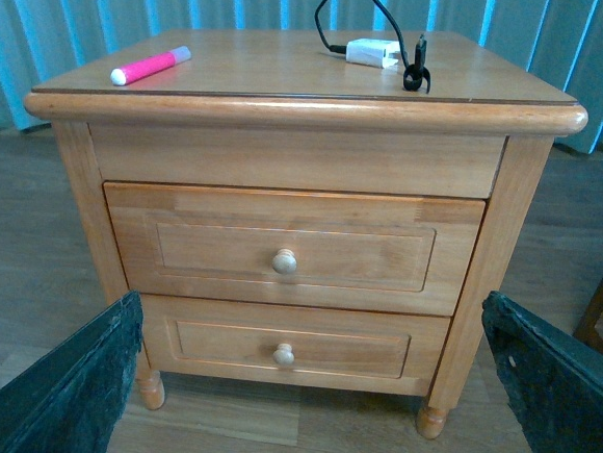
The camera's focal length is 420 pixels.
Counting only the direction the gripper points, the white plug block at pixel (371, 54) is ahead of the jaw tips by 37.9 centimeters.
The horizontal offset in the image from the tool tip to the drawer at pixel (207, 249) is 7.6 centimeters to the left.
Lining my fingers up with the white plug block at pixel (371, 54) takes a sideways move of 9.6 centimeters to the right.
The separation between the fingertips and the round knob at pixel (285, 260) measures 31.4 centimeters.
The drawer at pixel (207, 249) lies ahead of the gripper tips, along the gripper axis, by 28.3 centimeters.
